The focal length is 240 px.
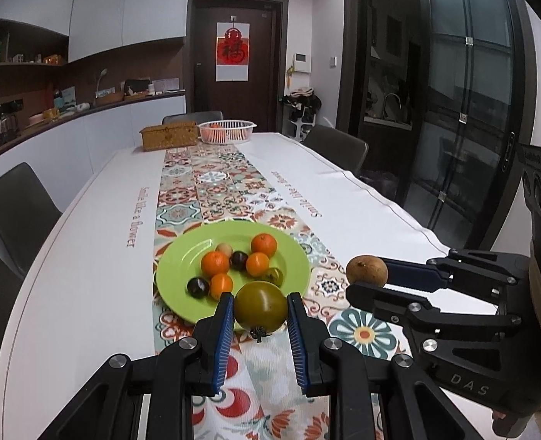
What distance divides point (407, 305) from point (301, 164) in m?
0.74

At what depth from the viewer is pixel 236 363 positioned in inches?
8.72

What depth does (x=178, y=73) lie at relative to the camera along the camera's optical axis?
174.3 cm

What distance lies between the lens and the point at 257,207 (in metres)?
0.52

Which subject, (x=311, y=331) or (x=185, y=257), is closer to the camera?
(x=311, y=331)

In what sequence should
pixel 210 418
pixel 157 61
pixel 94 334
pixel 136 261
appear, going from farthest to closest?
pixel 157 61 > pixel 136 261 > pixel 94 334 > pixel 210 418

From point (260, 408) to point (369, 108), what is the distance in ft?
8.86

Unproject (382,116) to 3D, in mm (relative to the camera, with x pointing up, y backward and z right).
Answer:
(1344, -2584, 1430)

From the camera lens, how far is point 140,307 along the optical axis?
270 mm

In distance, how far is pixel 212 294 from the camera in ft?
0.92

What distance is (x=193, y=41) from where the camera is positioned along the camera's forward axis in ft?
5.69

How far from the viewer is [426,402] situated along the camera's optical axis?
4.5 centimetres

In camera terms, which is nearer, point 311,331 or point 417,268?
point 311,331

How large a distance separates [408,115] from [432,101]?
1984 mm

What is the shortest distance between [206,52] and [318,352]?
2.58m

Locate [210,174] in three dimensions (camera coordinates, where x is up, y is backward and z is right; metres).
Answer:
(0.136, -0.677, -0.174)

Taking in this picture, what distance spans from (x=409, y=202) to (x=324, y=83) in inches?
53.41

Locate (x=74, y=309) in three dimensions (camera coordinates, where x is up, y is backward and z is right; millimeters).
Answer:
(-126, -243, -291)

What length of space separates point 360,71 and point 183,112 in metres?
1.55

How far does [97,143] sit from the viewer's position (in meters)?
1.53

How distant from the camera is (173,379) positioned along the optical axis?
0.06m

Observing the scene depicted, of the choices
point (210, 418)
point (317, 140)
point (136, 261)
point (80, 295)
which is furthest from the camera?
point (317, 140)

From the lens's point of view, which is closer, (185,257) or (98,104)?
(185,257)
